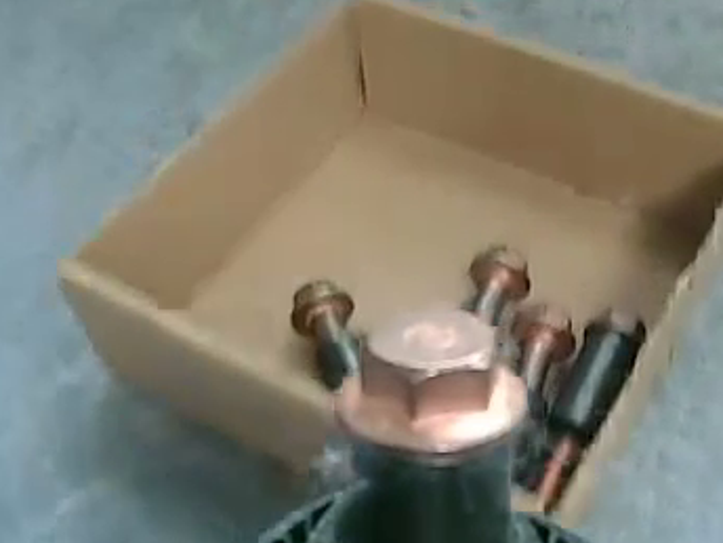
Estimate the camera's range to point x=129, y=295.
Approx. 10.2 inches
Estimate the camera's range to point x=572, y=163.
Approx. 13.0 inches
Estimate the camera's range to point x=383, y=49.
Approx. 13.7 inches
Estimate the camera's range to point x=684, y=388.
Approx. 11.0 inches
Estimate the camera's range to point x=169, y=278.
Approx. 12.2 inches
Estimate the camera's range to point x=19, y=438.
Approx. 11.7 inches
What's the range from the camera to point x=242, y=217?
Approx. 13.1 inches
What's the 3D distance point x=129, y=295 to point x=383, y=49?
Approx. 5.5 inches
